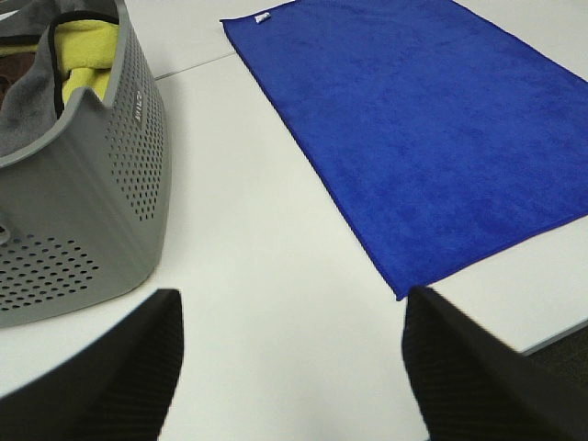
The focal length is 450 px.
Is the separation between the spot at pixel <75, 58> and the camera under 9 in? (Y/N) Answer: N
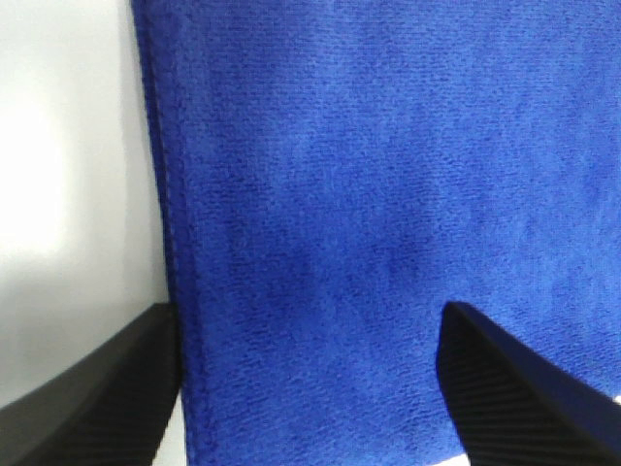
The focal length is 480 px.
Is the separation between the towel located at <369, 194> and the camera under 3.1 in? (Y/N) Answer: N
